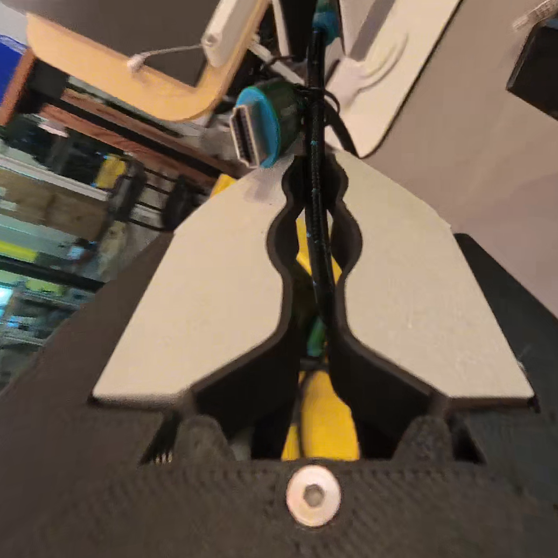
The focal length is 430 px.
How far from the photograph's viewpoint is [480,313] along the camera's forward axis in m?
0.076

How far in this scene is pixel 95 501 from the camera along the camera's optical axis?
56 millimetres

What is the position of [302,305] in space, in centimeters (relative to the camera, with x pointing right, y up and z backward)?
(2.1, -1.8, -36.7)

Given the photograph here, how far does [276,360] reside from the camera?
2.90 inches

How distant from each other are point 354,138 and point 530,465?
1.368 feet

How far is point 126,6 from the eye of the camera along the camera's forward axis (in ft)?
1.216

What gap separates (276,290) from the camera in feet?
0.270

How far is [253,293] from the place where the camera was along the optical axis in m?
0.083

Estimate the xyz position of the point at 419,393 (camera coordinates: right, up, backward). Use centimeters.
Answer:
(2.1, -1.6, -6.6)

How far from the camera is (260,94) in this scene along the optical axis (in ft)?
0.326

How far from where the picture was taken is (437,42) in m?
0.362

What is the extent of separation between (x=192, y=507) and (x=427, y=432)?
3.0 centimetres

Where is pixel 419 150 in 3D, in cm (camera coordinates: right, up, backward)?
(12.2, 11.1, -35.0)

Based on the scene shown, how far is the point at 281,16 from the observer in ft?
0.383
